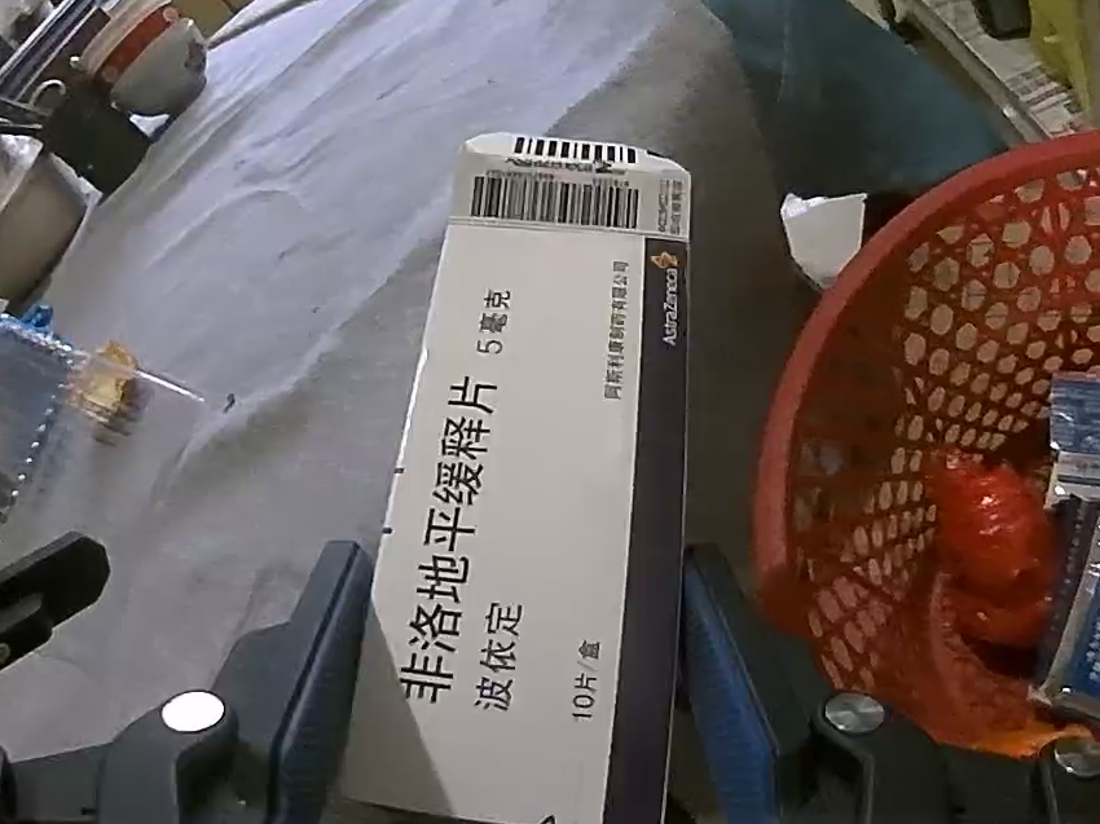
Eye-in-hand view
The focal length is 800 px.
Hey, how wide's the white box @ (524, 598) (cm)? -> 4.5 cm
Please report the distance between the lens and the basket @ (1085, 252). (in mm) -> 242 mm
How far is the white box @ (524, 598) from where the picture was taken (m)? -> 0.112 m
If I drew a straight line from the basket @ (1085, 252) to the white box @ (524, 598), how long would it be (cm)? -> 26.0 cm
